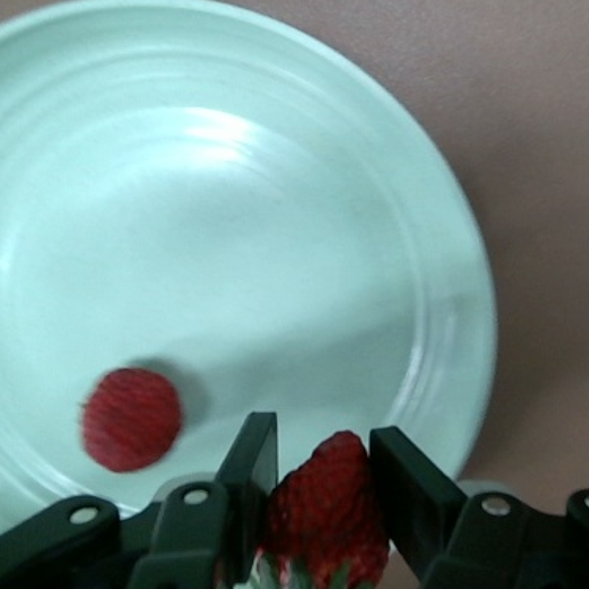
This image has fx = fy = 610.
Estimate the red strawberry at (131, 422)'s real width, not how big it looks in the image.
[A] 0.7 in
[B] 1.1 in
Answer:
B
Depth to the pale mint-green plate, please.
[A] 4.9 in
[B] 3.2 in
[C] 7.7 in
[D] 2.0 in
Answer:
C
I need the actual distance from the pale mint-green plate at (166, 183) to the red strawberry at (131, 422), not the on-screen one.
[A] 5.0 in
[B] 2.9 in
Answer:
B
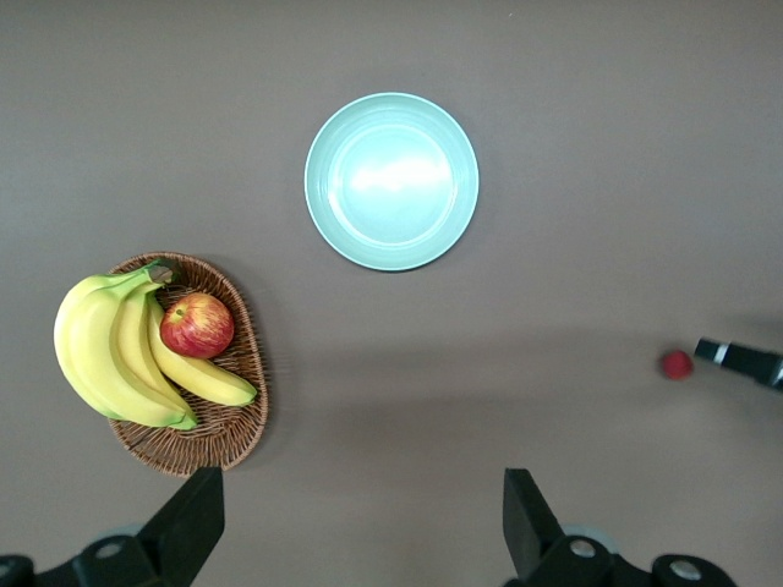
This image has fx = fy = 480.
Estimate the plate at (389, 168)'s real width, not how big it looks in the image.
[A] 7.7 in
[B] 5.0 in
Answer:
A
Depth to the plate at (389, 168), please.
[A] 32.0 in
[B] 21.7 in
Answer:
B
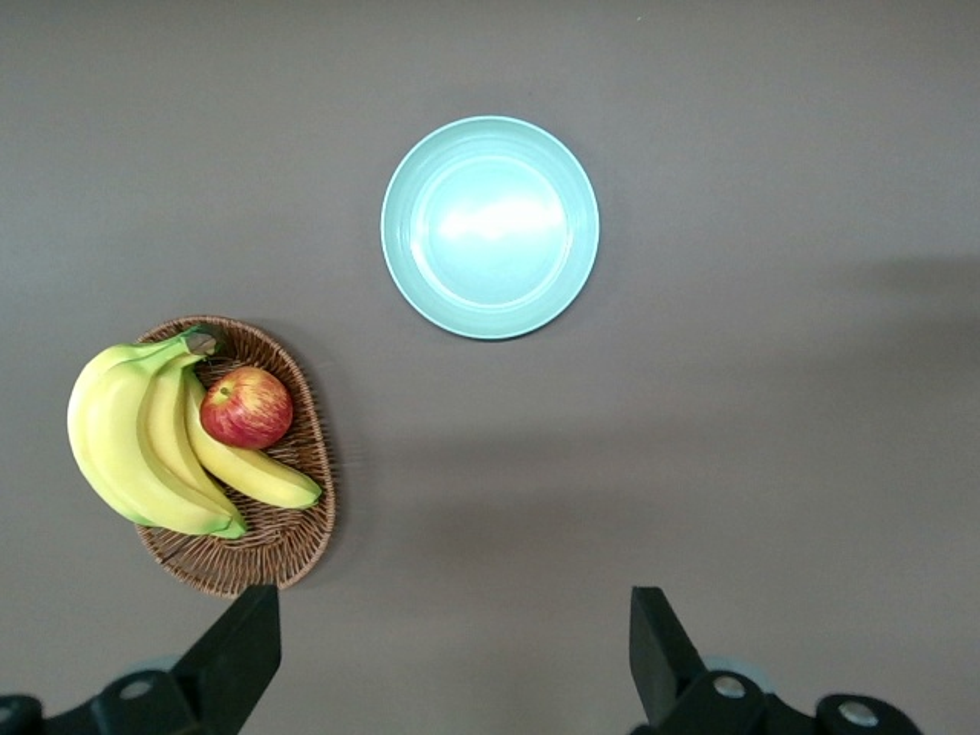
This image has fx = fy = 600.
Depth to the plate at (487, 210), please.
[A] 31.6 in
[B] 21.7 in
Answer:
B
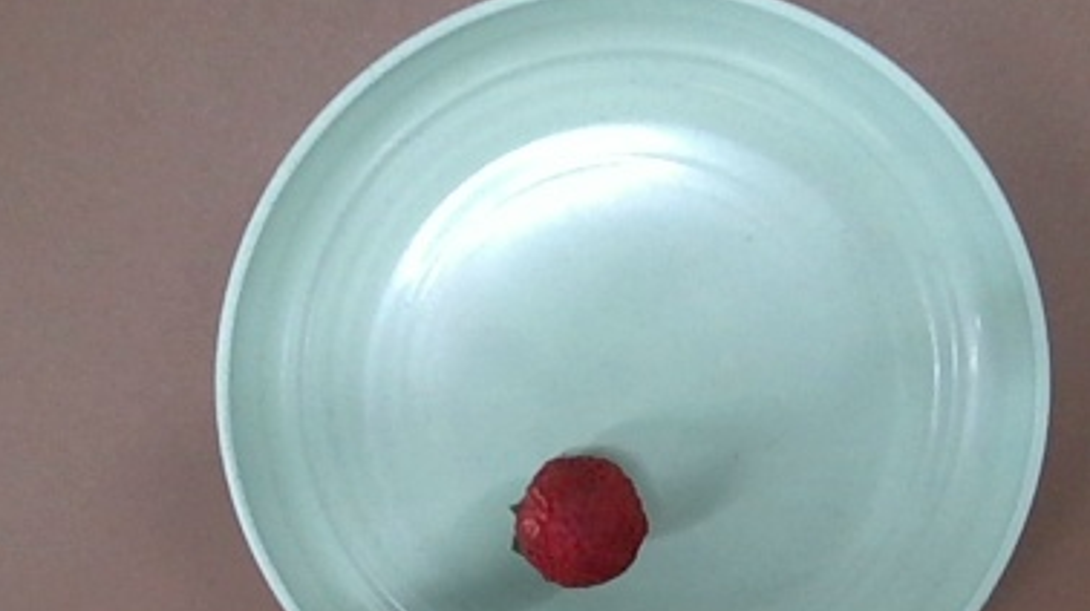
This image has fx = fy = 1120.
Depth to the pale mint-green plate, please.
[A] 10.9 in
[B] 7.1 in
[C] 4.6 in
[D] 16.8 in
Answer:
A
